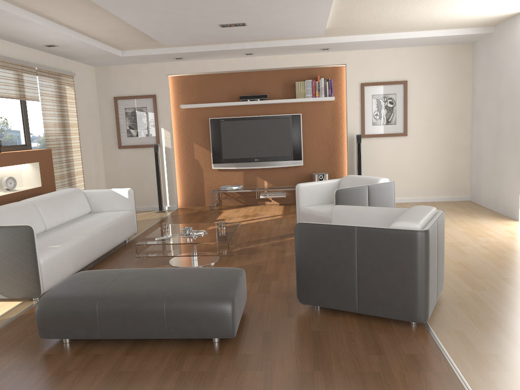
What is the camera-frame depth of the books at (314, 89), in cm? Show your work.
Opposite edges: (313, 79), (313, 98)
True size parallel to the image plane ≈ 31.3 cm
Size in pixels = 98 - 79 = 19 px
Focal length ≈ 450 px
Distance = focal length * true size / size in pixels = 450 * 31.3 / 19 = 741.3 cm
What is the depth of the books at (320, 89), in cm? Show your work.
Opposite edges: (320, 79), (320, 96)
True size parallel to the image plane ≈ 29.3 cm
Size in pixels = 96 - 79 = 17 px
Distance = focal length * true size / size in pixels = 450 * 29.3 / 17 = 775.6 cm
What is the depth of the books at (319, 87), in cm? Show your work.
Opposite edges: (318, 75), (318, 97)
True size parallel to the image plane ≈ 36.9 cm
Size in pixels = 97 - 75 = 22 px
Distance = focal length * true size / size in pixels = 450 * 36.9 / 22 = 754.8 cm
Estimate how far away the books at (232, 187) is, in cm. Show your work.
Opposite edges: (219, 187), (242, 187)
True size parallel to the image plane ≈ 39.4 cm
Size in pixels = 242 - 219 = 23 px
Distance = focal length * true size / size in pixels = 450 * 39.4 / 23 = 770.9 cm
